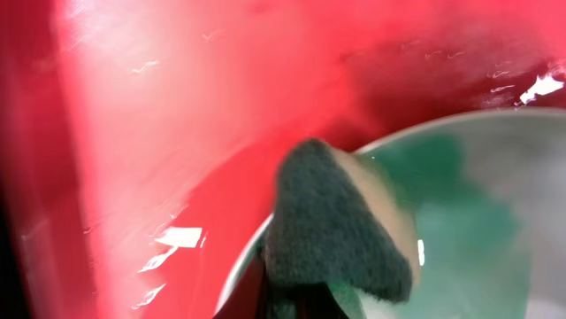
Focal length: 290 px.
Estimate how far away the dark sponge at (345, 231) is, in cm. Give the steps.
True size ≈ 3.9 cm
Edge pixels: (339, 282), (355, 157)
Apparent size = √((355 - 339)² + (282 - 157)²) = 126 px
Depth = focal length · true size / apparent size = 290 · 3.9 / 126 = 9.0 cm
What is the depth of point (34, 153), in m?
0.10
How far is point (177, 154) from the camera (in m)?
0.10
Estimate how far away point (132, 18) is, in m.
0.09
